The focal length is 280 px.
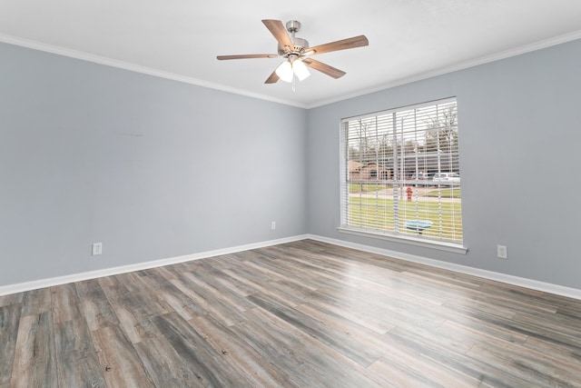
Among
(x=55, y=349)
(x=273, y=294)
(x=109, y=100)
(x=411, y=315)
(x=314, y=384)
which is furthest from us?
(x=109, y=100)

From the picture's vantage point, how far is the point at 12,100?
2.77 meters

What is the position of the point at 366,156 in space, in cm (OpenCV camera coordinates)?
(123, -61, 451)

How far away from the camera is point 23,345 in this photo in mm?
1872

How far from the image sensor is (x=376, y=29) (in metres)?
2.61

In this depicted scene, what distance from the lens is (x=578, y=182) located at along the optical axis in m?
2.62

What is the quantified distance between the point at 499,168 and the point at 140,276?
427cm

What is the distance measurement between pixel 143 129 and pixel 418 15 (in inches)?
128

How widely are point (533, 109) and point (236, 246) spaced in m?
4.06

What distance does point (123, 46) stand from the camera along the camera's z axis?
2.95 m

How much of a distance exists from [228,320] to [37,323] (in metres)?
1.48

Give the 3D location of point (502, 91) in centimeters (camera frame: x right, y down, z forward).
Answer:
(233, -113, 305)

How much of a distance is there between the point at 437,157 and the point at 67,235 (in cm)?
451

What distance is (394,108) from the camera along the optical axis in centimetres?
405

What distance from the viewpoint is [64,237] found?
301cm

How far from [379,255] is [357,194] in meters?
1.08

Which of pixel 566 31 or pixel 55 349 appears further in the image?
pixel 566 31

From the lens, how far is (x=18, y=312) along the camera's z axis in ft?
7.74

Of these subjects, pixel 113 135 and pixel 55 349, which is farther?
pixel 113 135

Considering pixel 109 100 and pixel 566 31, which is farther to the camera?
pixel 109 100

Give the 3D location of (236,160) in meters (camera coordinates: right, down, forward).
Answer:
(-0.85, -0.53, 4.38)

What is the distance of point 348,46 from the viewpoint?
216 cm

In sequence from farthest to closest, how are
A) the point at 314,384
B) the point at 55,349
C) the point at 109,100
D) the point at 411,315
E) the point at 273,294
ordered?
1. the point at 109,100
2. the point at 273,294
3. the point at 411,315
4. the point at 55,349
5. the point at 314,384
